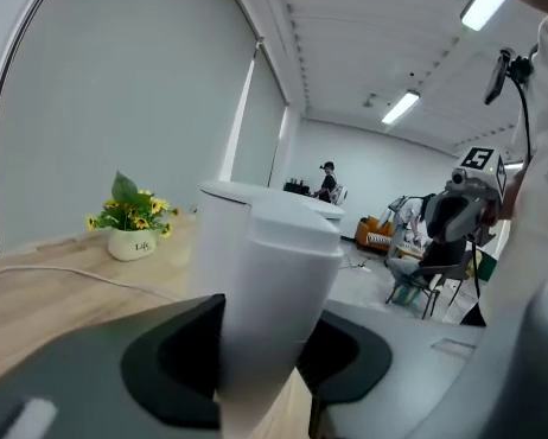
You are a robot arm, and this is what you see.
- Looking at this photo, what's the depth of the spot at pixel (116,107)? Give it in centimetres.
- 52 cm.
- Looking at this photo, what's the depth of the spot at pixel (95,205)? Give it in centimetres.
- 56 cm.
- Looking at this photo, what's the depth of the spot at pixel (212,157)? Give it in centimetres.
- 144 cm.
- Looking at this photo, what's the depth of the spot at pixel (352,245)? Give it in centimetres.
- 425 cm.
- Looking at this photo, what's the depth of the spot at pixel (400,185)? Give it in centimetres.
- 377 cm.
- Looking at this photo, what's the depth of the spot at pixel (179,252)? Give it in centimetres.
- 48 cm.
